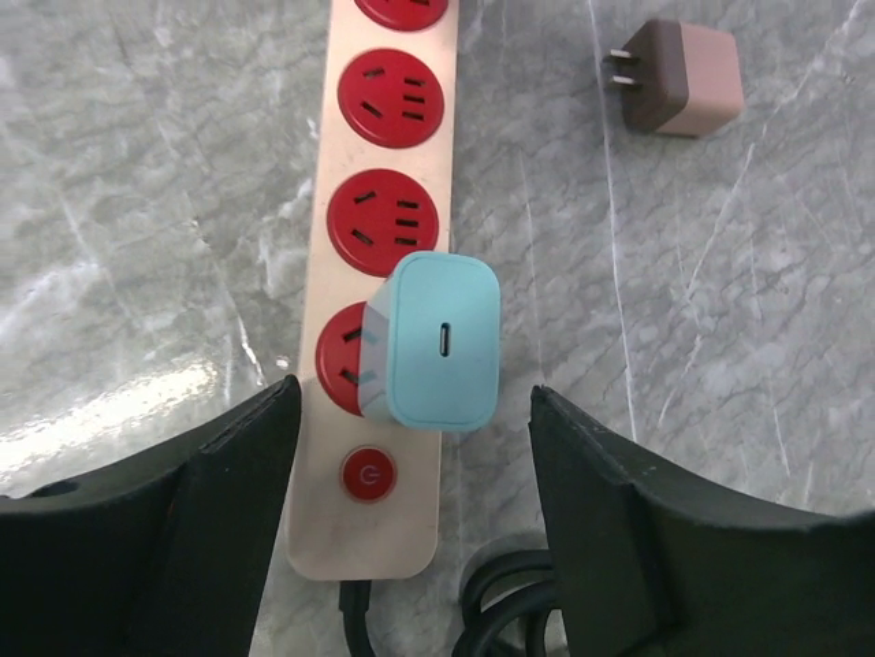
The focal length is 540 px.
(1) Which way, right or left, should the robot turn its wrist to bring the brown-pink adapter to the middle of the picture?
Solution: right
(2) If a tool sits on the left side of the brown-pink adapter in the camera's view and pushes it sideways, will the brown-pink adapter move away from the gripper?
Solution: yes
(3) Using a depth slice that isolates whichever of the brown-pink adapter and the teal charger plug is nearer, would the slice contain the teal charger plug?
Solution: yes
